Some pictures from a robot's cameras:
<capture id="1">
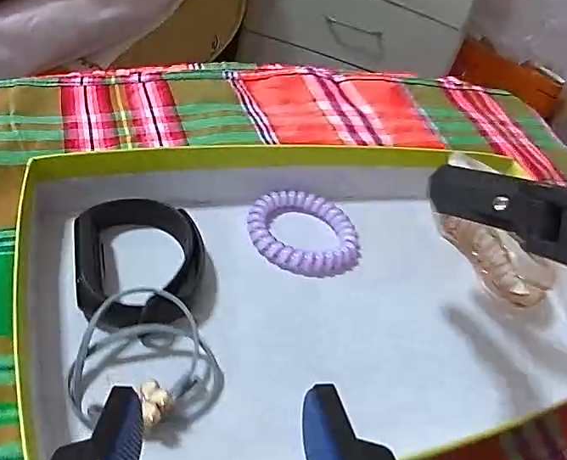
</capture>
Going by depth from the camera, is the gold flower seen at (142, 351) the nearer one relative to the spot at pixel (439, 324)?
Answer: yes
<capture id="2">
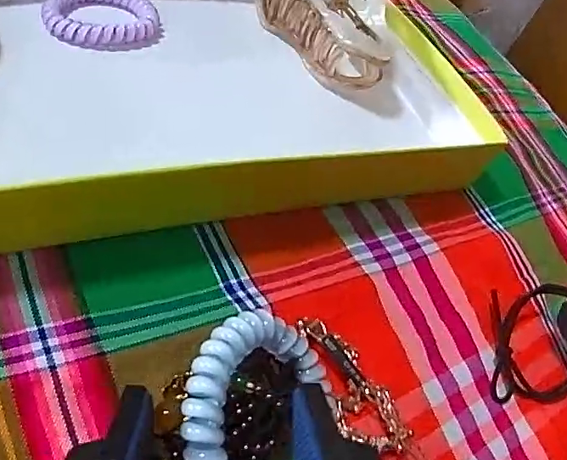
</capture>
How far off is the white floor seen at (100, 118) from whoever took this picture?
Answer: 181mm
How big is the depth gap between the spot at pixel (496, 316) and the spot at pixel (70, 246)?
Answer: 53mm
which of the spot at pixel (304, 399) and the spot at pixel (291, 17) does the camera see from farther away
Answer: the spot at pixel (291, 17)
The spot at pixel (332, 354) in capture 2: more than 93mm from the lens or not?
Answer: yes
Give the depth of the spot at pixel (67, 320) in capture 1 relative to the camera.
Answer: 190mm
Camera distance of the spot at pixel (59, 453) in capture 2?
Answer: 114mm
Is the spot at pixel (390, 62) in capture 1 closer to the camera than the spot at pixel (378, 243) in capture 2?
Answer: no
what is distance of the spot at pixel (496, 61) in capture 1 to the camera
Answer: 1073mm
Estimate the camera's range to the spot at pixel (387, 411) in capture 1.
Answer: 199mm
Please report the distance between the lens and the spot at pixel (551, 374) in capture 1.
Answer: 237mm
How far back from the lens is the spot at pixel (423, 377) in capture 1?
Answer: 215mm
